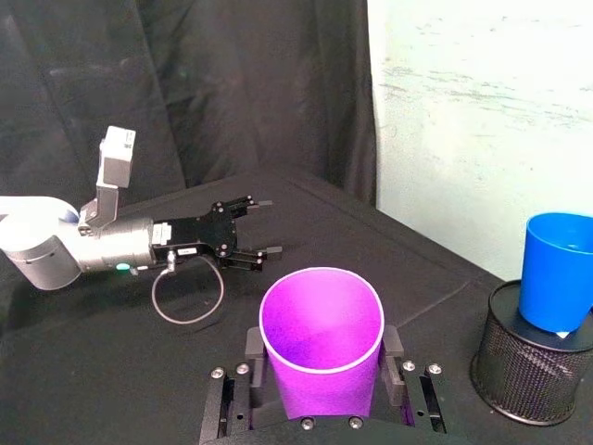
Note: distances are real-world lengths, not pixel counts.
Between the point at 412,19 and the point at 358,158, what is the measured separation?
35.7 cm

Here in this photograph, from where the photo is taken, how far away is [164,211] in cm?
75.2

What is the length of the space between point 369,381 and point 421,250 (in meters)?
0.439

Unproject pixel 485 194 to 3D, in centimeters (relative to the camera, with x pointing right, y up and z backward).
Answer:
(40.5, 6.1, -77.1)

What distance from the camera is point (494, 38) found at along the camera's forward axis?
65.5 centimetres

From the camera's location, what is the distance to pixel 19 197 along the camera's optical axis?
41.4cm

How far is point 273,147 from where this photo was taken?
2.975ft

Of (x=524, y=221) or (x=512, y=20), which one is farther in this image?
(x=524, y=221)

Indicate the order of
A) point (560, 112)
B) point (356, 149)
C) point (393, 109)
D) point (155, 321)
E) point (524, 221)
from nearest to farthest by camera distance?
1. point (155, 321)
2. point (560, 112)
3. point (524, 221)
4. point (393, 109)
5. point (356, 149)

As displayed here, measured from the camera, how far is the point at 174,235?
0.423 meters

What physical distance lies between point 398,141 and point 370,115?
0.107 metres

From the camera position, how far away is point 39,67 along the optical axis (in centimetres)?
62.9

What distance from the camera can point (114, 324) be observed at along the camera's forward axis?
0.475m

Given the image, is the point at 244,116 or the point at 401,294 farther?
the point at 244,116

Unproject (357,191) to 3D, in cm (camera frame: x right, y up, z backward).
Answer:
(17.9, 9.2, -106.4)

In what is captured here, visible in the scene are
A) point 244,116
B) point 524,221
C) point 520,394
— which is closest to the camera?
point 520,394

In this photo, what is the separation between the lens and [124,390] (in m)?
0.386

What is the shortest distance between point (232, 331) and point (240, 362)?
49 millimetres

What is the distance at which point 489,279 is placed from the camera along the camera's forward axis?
48.6 cm

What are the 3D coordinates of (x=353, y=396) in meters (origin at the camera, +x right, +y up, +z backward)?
(0.024, -0.071, -0.148)

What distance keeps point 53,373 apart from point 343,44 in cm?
84.8

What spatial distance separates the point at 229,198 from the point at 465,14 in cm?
58.6

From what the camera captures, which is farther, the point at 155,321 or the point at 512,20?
the point at 512,20
